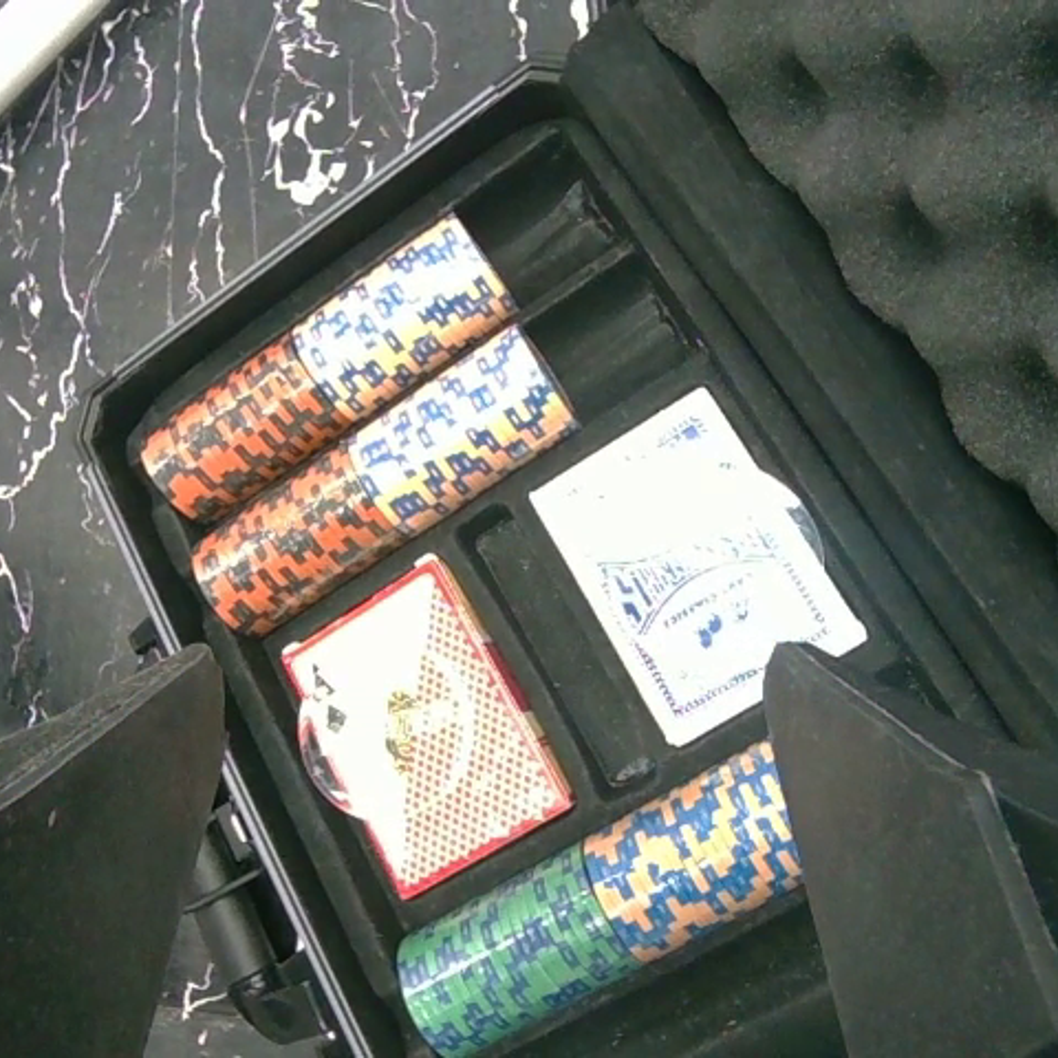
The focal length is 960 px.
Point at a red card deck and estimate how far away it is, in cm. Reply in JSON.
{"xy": [419, 728], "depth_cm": 30.7}
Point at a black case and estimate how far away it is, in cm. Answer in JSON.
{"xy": [704, 303], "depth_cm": 28.3}
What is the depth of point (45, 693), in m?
0.388
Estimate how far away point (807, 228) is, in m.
0.267
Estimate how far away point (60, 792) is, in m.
0.094
